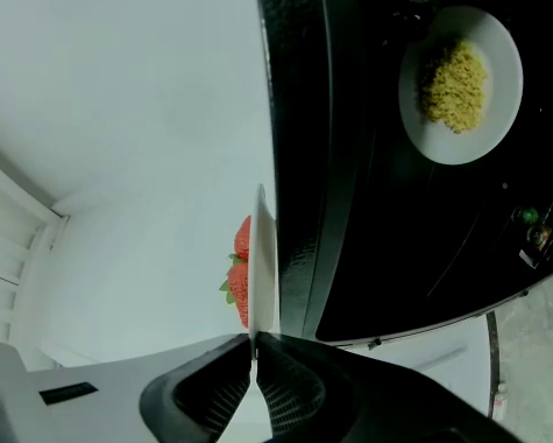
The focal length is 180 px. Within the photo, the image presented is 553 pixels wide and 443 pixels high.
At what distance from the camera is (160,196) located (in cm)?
82.4

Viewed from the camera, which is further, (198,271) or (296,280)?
(198,271)

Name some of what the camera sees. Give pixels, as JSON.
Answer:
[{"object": "strawberries", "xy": [242, 265]}]

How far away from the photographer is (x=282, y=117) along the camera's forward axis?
7.5 cm

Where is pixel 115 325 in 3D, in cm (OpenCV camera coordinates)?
(-71.1, 44.3, 51.0)

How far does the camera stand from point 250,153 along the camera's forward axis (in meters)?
0.784

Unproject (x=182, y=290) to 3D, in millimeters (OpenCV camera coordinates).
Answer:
(-357, 257, 577)

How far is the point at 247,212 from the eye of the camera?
70.8cm

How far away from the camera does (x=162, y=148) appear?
0.718 metres

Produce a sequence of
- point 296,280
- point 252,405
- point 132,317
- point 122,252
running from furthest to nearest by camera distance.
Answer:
point 122,252 → point 132,317 → point 252,405 → point 296,280

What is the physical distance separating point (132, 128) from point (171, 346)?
0.932 meters

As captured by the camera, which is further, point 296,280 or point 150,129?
point 150,129

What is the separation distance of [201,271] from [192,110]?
0.637 metres

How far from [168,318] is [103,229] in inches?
30.61

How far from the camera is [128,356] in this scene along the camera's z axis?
445mm

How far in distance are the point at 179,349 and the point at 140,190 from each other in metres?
0.887

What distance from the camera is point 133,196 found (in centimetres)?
87.4

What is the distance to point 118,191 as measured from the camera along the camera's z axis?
2.818ft
